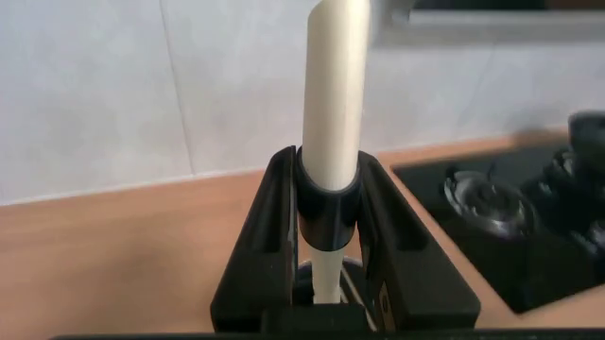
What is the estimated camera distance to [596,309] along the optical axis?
57.7cm

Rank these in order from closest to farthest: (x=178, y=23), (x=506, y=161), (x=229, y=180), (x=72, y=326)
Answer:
(x=72, y=326) → (x=178, y=23) → (x=229, y=180) → (x=506, y=161)

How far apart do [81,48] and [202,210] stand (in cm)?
35.9

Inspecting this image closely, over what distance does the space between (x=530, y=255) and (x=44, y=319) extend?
0.898 metres

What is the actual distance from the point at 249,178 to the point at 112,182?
1.035 feet

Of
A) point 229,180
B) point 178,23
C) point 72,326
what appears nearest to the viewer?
point 72,326

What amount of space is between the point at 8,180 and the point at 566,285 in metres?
1.169

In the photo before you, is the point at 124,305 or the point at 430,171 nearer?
the point at 124,305

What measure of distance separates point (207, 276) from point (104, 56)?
16.80 inches

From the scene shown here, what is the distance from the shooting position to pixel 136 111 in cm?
61.1

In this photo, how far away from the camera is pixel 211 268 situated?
1.746 feet

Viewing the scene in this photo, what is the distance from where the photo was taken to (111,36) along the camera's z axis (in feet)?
1.683

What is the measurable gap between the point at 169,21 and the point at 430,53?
0.577m

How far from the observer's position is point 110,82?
1.836 ft

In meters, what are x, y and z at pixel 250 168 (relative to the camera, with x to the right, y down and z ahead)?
(-0.131, -0.017, 0.775)

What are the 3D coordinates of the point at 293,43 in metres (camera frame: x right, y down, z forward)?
(-0.017, -0.266, 0.615)

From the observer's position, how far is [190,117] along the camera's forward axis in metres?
0.654

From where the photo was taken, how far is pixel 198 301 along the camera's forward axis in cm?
48.4

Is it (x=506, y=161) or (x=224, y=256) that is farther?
(x=506, y=161)

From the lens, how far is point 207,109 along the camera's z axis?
0.653 m

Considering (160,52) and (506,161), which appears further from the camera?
(506,161)

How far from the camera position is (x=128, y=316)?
0.453 meters

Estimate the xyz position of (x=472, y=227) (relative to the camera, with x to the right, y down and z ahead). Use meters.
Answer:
(0.390, 0.119, 0.691)
